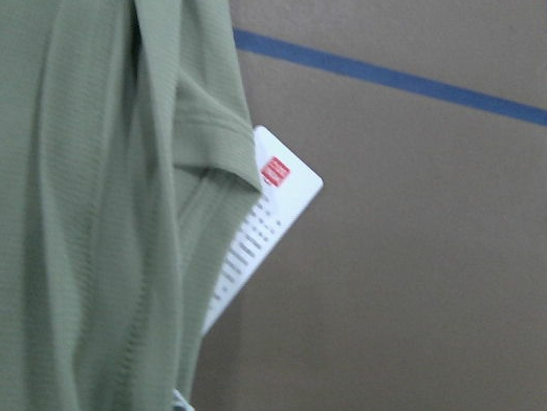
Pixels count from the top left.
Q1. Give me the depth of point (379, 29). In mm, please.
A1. Approximately 252 millimetres.

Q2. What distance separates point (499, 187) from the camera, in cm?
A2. Approximately 25.8 centimetres.

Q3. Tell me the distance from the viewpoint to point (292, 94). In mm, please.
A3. Approximately 230 millimetres.

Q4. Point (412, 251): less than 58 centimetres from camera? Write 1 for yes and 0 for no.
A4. 1

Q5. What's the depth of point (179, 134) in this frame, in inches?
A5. Approximately 7.9 inches.

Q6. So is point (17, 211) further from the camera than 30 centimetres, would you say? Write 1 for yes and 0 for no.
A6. 0

